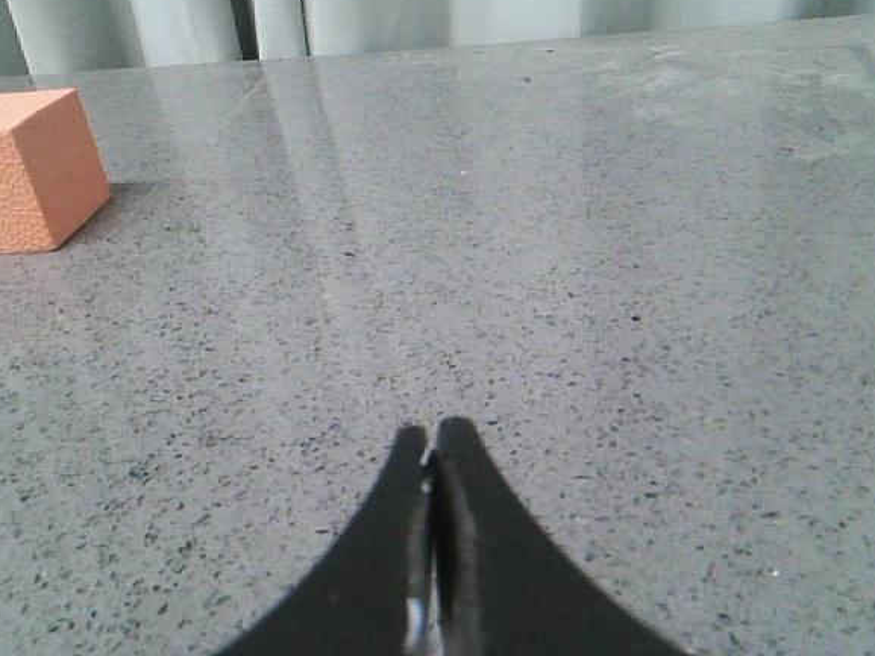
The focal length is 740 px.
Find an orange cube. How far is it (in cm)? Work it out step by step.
Pixel: (31, 182)
Edge pixels: (22, 93), (32, 251)
Size in the image = √((32 - 22)² + (251 - 93)²) = 158 px
Physical size ≈ 7.8 cm
Depth = focal length · physical size / size in the image = 740 · 7.8 / 158 = 36.5 cm
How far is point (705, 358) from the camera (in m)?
0.243
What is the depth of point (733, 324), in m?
0.257
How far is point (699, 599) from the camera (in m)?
0.169
